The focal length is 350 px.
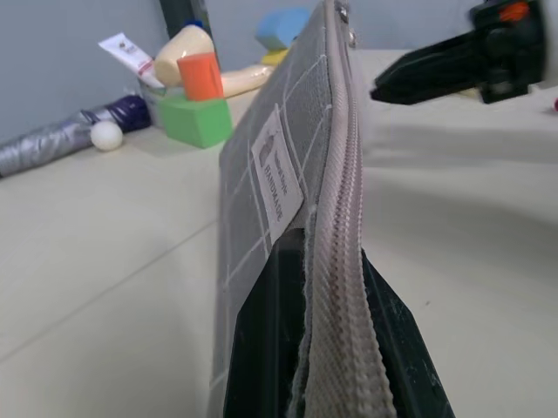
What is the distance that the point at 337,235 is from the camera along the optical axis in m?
0.069

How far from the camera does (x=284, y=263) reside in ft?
0.235

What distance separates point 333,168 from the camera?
82 mm

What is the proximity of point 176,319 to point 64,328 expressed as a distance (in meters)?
0.071

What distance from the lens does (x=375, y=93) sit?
258 mm

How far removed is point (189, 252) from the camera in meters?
0.252

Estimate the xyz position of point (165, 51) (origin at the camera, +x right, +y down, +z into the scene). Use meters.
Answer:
(-0.161, -0.225, 0.486)

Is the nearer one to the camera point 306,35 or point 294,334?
point 294,334

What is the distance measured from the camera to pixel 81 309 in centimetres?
21.7

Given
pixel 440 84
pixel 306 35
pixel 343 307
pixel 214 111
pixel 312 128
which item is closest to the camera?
pixel 343 307

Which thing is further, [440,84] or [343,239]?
[440,84]

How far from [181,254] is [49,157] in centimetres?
33.3

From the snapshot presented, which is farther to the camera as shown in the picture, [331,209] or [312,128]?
[312,128]

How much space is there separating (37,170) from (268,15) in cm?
46.6

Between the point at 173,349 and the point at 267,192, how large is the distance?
106 mm

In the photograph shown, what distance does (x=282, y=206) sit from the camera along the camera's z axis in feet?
0.390

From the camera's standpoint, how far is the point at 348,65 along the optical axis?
0.119m

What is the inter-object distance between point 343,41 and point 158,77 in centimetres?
43.7

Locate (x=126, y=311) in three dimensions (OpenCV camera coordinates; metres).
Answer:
(-0.093, 0.062, 0.211)

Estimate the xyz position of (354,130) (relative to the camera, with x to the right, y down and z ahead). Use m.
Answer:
(0.021, -0.022, 0.094)

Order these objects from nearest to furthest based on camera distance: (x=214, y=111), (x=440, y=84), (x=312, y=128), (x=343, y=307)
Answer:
1. (x=343, y=307)
2. (x=312, y=128)
3. (x=440, y=84)
4. (x=214, y=111)

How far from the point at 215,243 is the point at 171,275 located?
0.040 m

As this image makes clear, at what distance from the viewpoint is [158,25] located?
83.1 cm
